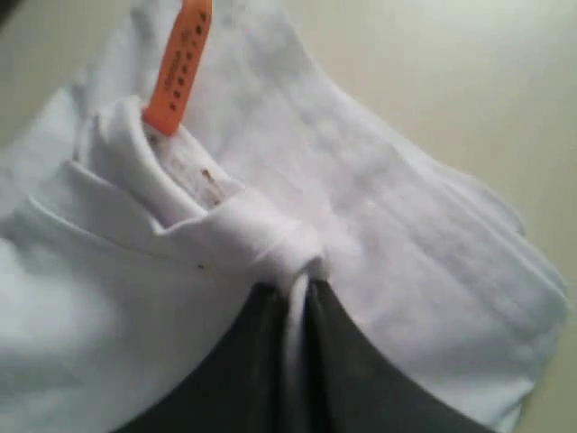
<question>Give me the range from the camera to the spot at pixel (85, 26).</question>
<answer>22.9 centimeters</answer>
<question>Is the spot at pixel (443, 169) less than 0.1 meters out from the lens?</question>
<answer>Nope</answer>
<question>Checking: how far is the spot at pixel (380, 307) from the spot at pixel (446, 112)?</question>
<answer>10.2 centimeters</answer>
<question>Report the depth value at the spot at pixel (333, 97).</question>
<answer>20.5 centimeters</answer>
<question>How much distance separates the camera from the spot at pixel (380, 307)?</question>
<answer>16.2 centimeters</answer>
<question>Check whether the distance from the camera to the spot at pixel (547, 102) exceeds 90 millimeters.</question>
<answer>Yep</answer>
